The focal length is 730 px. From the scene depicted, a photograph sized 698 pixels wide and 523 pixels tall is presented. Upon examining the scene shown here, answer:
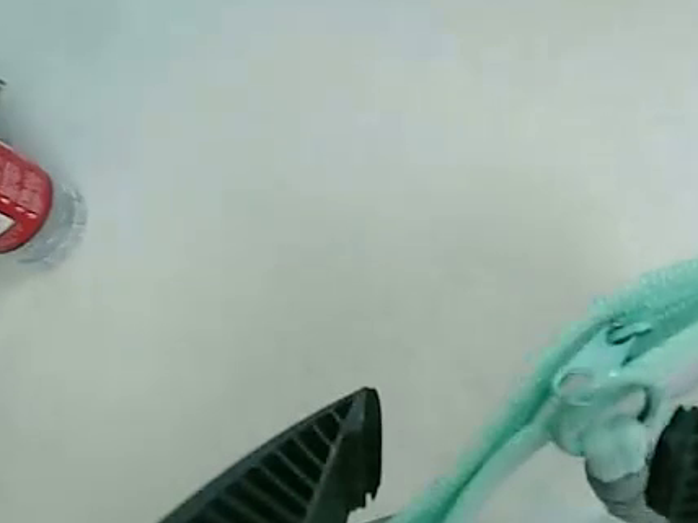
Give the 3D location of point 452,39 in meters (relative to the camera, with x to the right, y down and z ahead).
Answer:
(0.057, -0.121, 0.405)

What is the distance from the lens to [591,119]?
0.360 m

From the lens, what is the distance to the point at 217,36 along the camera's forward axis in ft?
1.563

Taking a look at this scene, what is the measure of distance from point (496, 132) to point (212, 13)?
0.212 metres

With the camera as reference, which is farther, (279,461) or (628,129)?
(628,129)

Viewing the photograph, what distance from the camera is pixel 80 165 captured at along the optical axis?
0.489 metres

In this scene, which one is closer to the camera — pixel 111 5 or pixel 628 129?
pixel 628 129

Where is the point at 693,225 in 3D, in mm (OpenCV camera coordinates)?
(158, -17, 325)

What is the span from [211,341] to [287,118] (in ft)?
0.444

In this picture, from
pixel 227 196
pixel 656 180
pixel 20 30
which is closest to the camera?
pixel 656 180

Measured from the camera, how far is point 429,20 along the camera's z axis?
1.359 ft

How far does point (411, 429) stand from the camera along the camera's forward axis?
0.351 m

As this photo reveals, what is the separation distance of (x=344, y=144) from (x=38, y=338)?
0.219m

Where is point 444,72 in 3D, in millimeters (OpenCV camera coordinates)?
(52, -103, 402)

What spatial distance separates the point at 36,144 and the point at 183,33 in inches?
4.84

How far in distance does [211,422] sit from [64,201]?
17.1 centimetres

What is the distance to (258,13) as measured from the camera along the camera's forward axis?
468 millimetres

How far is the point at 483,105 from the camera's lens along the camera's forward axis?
1.267 ft

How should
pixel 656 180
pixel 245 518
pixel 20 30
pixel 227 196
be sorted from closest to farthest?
1. pixel 245 518
2. pixel 656 180
3. pixel 227 196
4. pixel 20 30

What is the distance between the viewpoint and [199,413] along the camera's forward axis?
0.400 m

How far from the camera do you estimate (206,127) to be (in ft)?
1.503

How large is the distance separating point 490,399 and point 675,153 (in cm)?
14.6

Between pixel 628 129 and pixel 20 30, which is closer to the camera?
pixel 628 129
